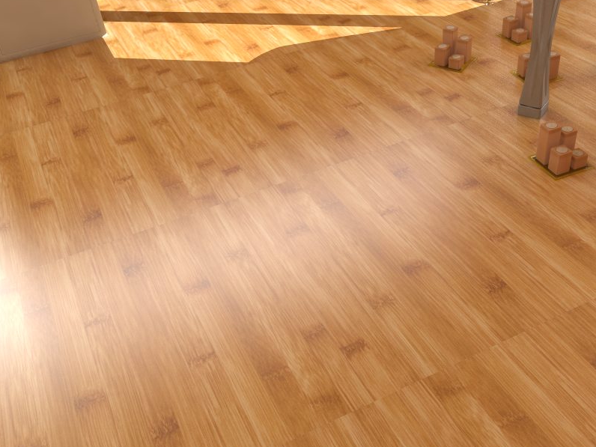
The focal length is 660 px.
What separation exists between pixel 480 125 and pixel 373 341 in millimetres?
982

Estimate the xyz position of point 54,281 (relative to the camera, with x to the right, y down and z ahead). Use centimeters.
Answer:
(-65, 15, 180)

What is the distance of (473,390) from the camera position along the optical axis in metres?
1.38

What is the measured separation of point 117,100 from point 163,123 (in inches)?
11.5

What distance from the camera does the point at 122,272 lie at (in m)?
1.79

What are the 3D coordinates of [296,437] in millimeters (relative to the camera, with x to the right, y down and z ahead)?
(-2, 433, 1339)

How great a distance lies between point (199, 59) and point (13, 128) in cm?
78

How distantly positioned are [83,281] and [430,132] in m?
1.17

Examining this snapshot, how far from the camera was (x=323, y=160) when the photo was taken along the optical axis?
82.9 inches

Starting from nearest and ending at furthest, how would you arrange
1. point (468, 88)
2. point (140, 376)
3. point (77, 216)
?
point (140, 376) → point (77, 216) → point (468, 88)

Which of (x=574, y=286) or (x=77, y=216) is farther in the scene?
(x=77, y=216)

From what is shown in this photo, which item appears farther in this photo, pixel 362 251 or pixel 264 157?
pixel 264 157

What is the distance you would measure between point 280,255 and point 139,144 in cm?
81

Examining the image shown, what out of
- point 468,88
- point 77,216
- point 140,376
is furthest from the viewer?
point 468,88

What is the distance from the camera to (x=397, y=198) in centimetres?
192

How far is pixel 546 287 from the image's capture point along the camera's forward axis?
158 centimetres

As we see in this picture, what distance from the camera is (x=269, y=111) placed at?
93.8 inches

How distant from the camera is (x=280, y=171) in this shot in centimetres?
208

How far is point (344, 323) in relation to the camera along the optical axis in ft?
5.13

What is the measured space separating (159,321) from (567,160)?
1.22m

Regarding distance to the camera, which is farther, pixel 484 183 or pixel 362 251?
pixel 484 183

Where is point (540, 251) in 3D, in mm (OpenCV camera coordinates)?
(620, 71, 1679)

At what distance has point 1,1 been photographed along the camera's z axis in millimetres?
2829
